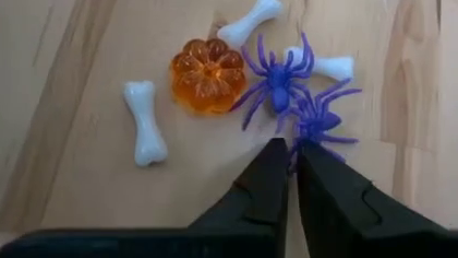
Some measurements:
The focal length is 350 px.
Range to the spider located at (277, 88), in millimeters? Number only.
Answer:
116
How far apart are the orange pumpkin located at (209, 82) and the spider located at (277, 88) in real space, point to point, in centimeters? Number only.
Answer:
2.3
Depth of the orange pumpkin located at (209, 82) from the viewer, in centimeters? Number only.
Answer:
10.8
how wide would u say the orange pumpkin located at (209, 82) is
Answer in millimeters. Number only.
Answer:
22
